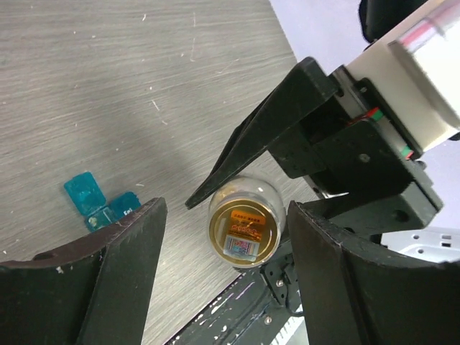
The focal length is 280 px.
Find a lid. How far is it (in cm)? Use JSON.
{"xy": [245, 235], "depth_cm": 14.8}
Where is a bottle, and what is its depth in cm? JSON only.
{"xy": [246, 208], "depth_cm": 14.6}
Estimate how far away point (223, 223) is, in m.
0.149
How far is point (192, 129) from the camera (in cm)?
41.1
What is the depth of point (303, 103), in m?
0.139
